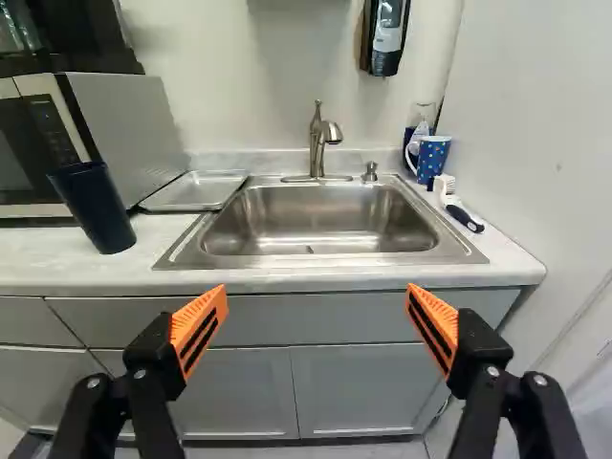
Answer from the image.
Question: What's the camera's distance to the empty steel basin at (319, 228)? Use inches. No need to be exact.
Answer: 34 inches

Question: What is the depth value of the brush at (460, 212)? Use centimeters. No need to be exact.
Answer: 56 centimeters

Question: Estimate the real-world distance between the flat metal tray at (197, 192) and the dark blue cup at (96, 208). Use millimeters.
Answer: 335 millimeters

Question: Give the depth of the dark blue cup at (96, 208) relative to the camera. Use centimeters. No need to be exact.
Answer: 42 centimeters

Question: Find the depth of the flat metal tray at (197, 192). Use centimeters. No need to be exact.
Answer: 74 centimeters

